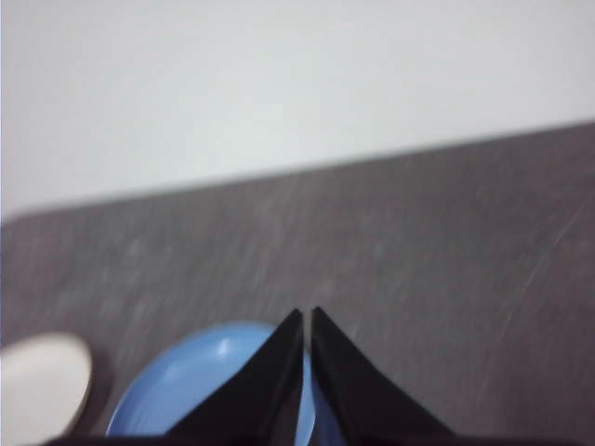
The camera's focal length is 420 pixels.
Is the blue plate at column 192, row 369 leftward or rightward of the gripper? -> Left
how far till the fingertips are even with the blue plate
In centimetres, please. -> 25.4cm
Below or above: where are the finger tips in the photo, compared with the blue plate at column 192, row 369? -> Above
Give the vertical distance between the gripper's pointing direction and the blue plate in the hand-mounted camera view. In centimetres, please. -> 23.4cm down
